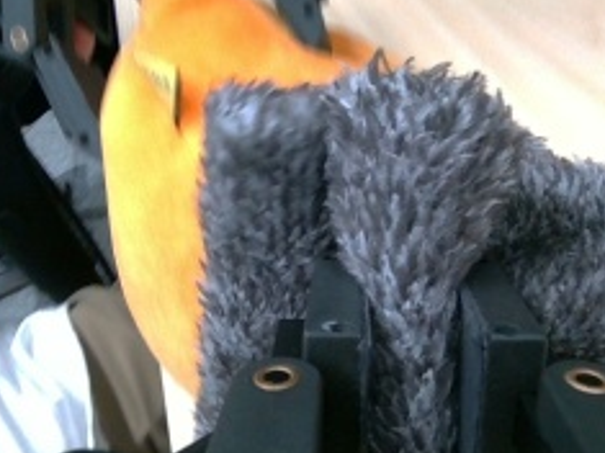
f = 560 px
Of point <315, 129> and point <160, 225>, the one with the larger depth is point <160, 225>.
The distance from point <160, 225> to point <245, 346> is 6.1 centimetres.
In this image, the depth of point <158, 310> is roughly 14.4 centimetres.
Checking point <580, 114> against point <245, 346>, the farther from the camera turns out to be point <580, 114>.
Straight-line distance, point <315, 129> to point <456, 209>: 2.3 centimetres.
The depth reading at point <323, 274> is 8.4 centimetres.
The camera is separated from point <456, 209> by 7.5 centimetres.
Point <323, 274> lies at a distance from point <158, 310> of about 7.4 centimetres.
